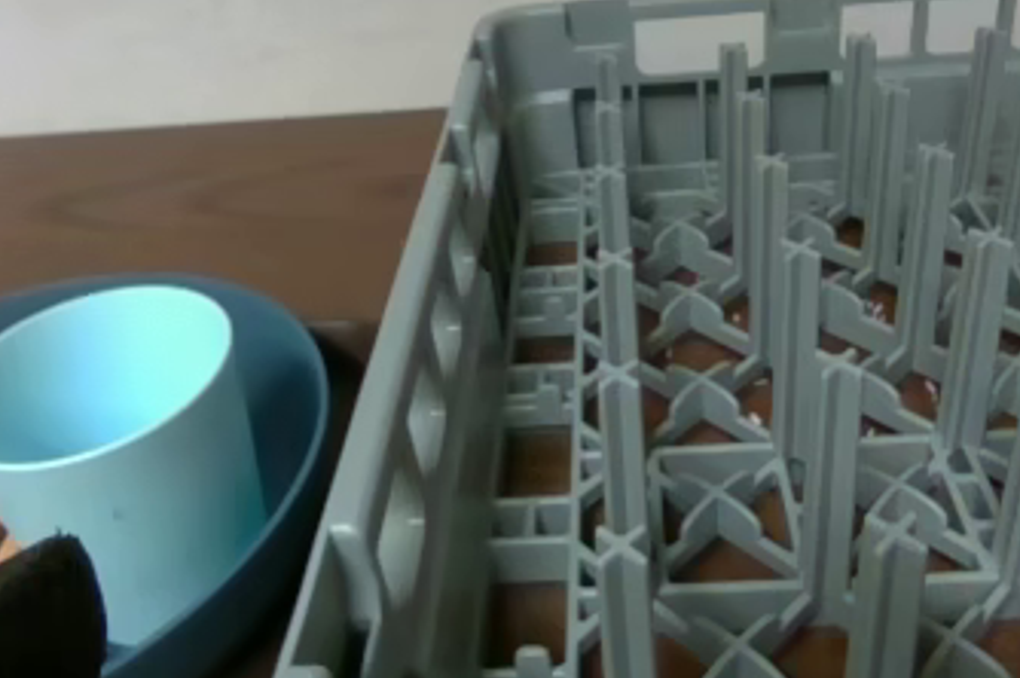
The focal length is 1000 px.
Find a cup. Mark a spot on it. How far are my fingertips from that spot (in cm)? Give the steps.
Where the fingertips would meet: at (566, 619), depth ≈ 9.5 cm
Cup: at (59, 380), depth ≈ 28.8 cm
Ahead = object depth − fingertip depth = 28.8 − 9.5 = 19.3 cm
Right of the fingertips ≈ -14.8 cm
Down from the fingertips ≈ 0.2 cm
Distance = √(ahead² + right² + down²) = √(19.3² + (-14.8)² + 0.2²) = 24.3 cm
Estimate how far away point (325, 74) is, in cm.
60.9
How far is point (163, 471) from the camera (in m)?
0.254
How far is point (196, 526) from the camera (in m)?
0.265
